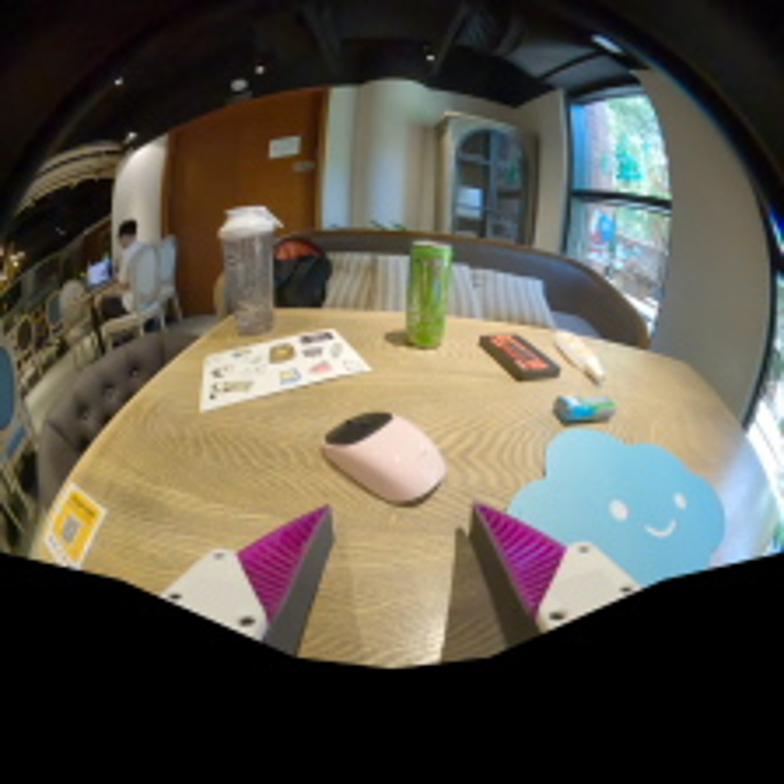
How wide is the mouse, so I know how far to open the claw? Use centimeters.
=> 6.0
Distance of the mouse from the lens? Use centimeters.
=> 22.0
